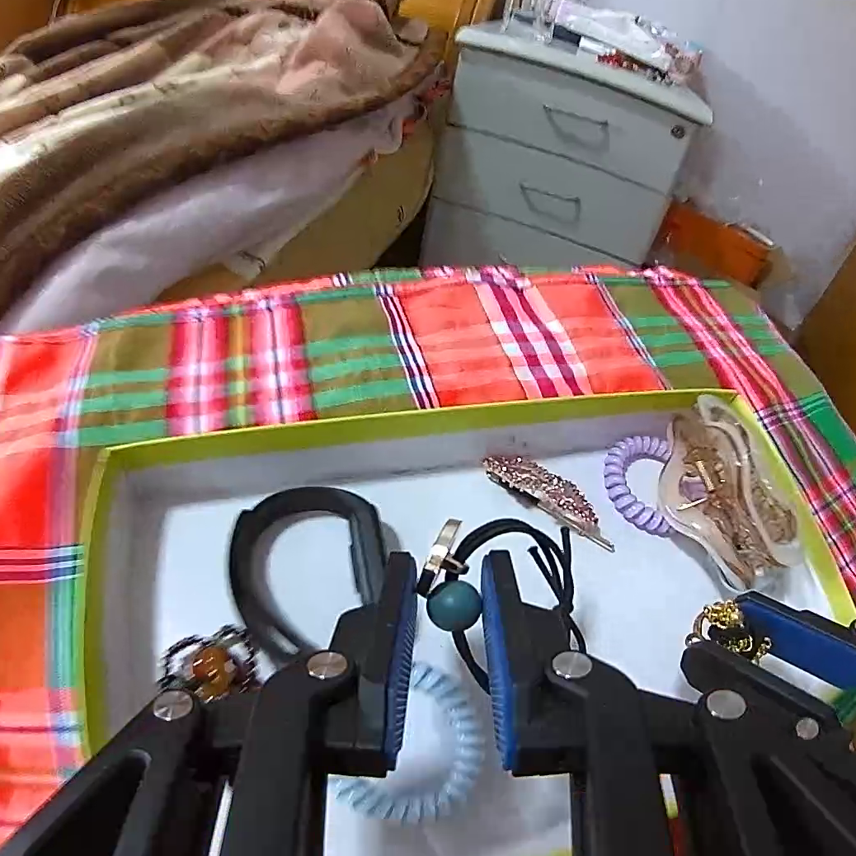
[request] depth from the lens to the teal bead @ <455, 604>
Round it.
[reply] approx. 12 centimetres
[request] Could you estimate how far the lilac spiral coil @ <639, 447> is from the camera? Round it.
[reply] approx. 22 centimetres
